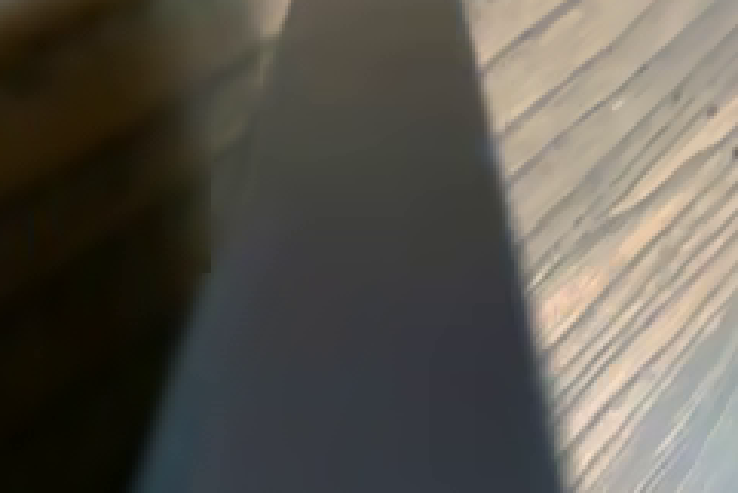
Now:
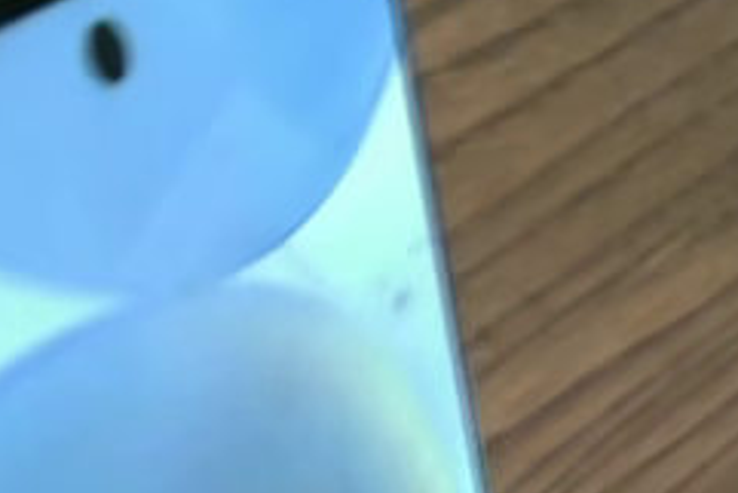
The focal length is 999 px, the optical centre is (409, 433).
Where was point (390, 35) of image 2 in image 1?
moved
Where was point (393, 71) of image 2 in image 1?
moved
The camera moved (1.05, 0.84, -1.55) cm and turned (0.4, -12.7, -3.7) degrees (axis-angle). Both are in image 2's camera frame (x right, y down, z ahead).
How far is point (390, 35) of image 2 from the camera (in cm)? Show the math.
Match in image 1: it moved, so can't triangulate
Estimated depth ≈ 9.4 cm
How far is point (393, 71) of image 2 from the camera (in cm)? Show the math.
Match in image 1: it moved, so can't triangulate
Estimated depth ≈ 9.5 cm
